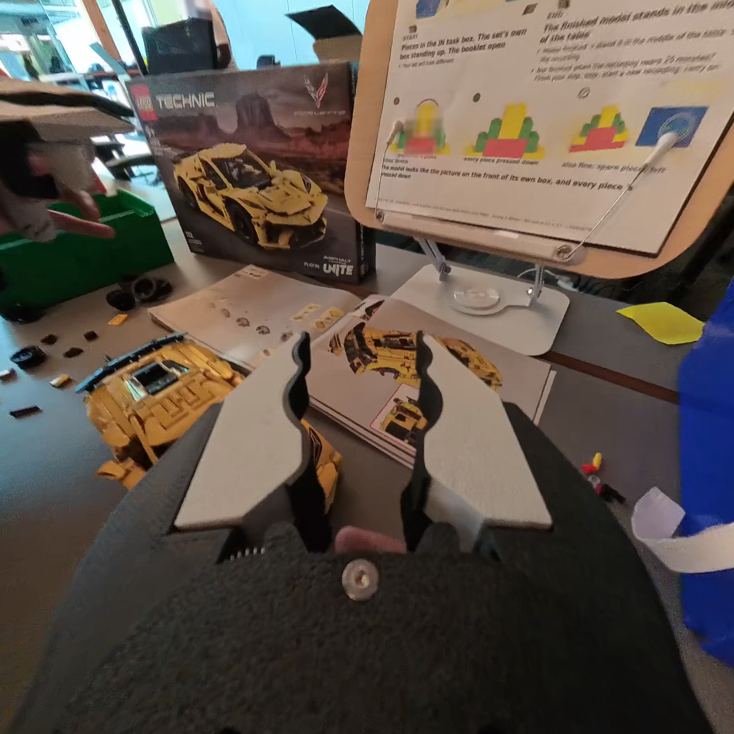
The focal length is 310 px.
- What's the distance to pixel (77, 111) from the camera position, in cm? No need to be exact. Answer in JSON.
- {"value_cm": 24}
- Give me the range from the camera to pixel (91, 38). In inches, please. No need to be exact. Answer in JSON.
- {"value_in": 142}
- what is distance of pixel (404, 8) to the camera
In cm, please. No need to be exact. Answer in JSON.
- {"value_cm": 30}
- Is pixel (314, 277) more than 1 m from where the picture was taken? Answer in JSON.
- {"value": false}
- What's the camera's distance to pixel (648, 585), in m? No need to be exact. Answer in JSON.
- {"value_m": 0.05}
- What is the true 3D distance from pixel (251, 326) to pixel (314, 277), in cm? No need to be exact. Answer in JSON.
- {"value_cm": 16}
